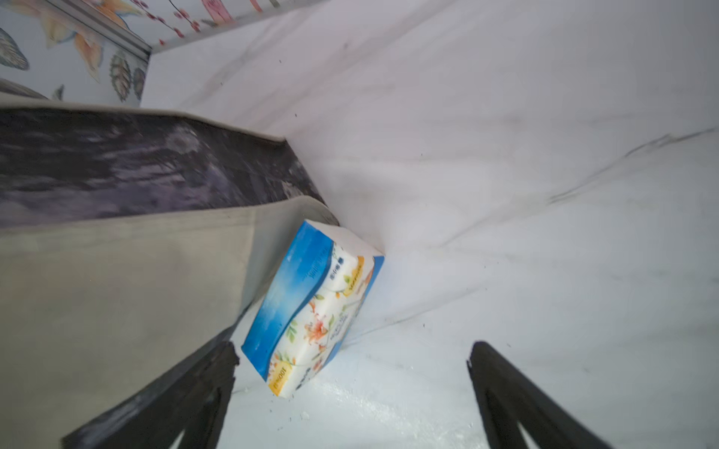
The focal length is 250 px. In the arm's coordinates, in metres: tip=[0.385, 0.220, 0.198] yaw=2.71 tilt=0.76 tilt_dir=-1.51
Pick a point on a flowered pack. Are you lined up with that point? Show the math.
Flowered pack: pixel (320, 286)
Where the gripper would land, going straight down: (424, 302)
Offset right in the image ≈ -0.070 m
Offset up in the image ≈ 0.017 m
Image right, in the arm's axes = (cos(yaw), sin(yaw)) = (cos(2.71), sin(2.71)) = (-0.908, 0.418)
Image up, in the arm's axes = (-sin(yaw), cos(yaw)) = (-0.418, -0.908)
Move = offset right * image right + offset up * image up = -0.070 * (-0.908, 0.418) + 0.017 * (-0.418, -0.908) = (0.056, -0.045) m
Goal = tip + move = (0.385, 0.220) + (0.056, -0.045) = (0.441, 0.175) m
Distance to move = sqrt(0.056^2 + (-0.045)^2) = 0.072 m
Lined up (within 0.02 m)? 0.072 >= 0.02, so no
